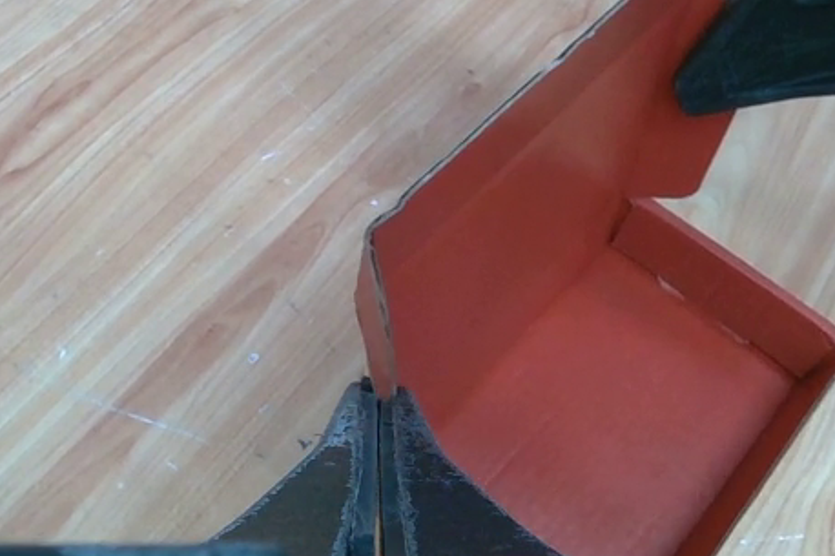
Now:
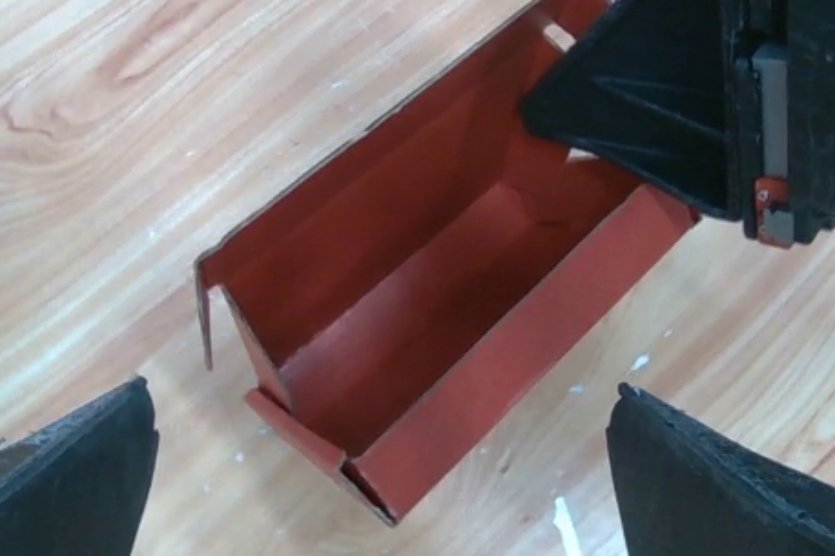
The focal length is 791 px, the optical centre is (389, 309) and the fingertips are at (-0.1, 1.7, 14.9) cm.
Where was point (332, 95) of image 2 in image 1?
[263, 169]
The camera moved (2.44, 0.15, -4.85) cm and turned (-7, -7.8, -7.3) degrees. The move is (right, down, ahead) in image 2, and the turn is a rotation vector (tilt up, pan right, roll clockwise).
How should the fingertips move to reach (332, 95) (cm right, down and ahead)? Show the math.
Same point in image 1: (263, 169)
Lens distortion: small
With the camera's turn undone = (263, 169) rotated by (7, 7.8, 7.3) degrees = (395, 60)
Disparity in x = 395 - 332 = 63 px
Pixels from centre = 395 - 389 = 6 px
Depth = (focal length × move right - pixels from centre × move ahead) / disparity = (791 × 2.44 - 6 × (-4.85)) / 63 = (1930.04 - (-29.1)) / 63 = 1959.14 / 63 = 31.1 cm
Right of the camera = (x - centre x) × depth / focal length = (332 - 389) × 31.1 / 791 = -2.2 cm
Down from the camera = (y - centre y) × depth / focal length = (95 - 309) × 31.1 / 791 = -8.4 cm
Offset = (right, down, depth) - fingertips = (-2.2, -8.4, 31.1) - (-0.1, 1.7, 14.9) = (-2.1, -10.1, 16.2) cm
If I closed now, would that point be between the fingertips? no
